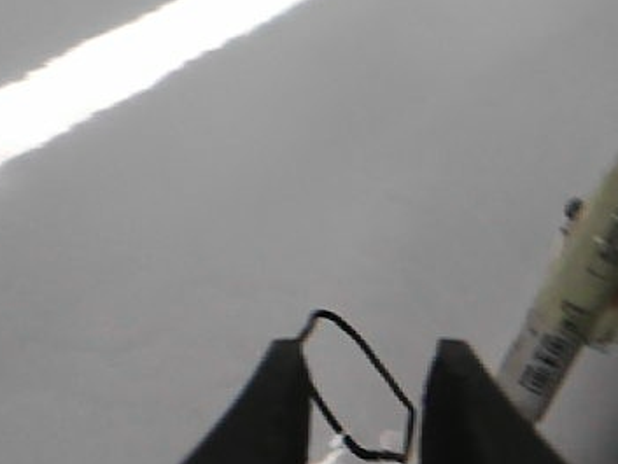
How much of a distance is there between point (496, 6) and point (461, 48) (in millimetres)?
30

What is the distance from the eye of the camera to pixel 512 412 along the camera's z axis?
0.091 metres

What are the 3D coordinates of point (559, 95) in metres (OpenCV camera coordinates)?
(0.106, -0.057, 0.355)

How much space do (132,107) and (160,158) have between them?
0.023 m

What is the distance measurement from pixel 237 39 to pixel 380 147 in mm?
71

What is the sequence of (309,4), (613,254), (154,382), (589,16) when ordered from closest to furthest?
1. (613,254)
2. (154,382)
3. (309,4)
4. (589,16)

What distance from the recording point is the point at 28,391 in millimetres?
279

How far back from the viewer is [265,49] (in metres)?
0.337

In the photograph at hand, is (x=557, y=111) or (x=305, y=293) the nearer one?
(x=305, y=293)

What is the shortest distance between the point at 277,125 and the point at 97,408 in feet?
0.387

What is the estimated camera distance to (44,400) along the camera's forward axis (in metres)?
0.279

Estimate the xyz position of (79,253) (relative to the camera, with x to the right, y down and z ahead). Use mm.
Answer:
(-76, 7, 297)

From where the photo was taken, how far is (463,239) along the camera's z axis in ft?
1.064

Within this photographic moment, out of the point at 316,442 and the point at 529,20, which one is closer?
the point at 316,442

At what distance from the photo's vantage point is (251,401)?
93mm

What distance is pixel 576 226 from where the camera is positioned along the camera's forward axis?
201 millimetres

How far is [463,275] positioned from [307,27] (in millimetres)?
117

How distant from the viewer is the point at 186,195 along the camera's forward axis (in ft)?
1.019

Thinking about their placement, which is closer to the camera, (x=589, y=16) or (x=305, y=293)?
(x=305, y=293)

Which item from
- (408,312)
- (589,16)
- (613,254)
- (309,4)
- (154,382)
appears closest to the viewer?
(613,254)

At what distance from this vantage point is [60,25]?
32.3 centimetres

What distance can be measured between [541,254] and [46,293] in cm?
17.8

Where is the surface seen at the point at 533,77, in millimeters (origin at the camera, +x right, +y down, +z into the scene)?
(95, -65, 356)
